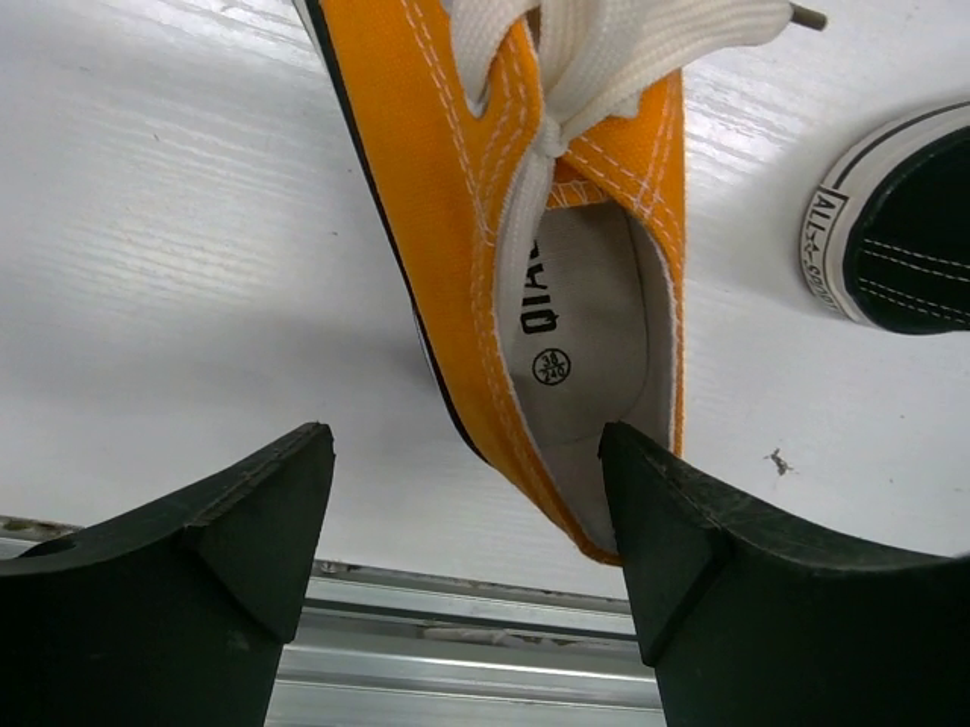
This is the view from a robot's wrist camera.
Q: When laying out callouts, which side of the black sneaker, left or right, is nearer the gripper?
A: left
Q: Which way, right or left, should a helper shove the black sneaker, as seen by the camera, so the gap between it and the gripper shrinks?
A: left
